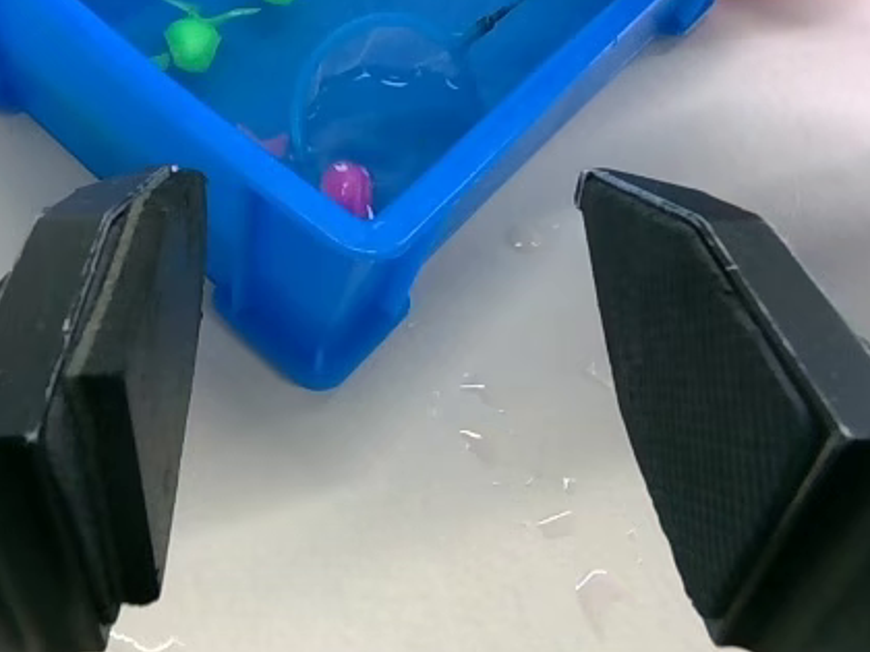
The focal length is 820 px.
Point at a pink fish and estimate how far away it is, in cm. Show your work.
Location: (344, 183)
Opposite edges: (326, 167), (371, 200)
Size in pixels = √((371 − 326)² + (200 − 167)²) = 56 px
True size ≈ 1.7 cm
Depth = focal length × true size / size in pixels = 820 × 1.7 / 56 = 24.9 cm
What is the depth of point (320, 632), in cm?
19.8
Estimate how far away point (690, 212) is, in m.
0.074
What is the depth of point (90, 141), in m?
0.232
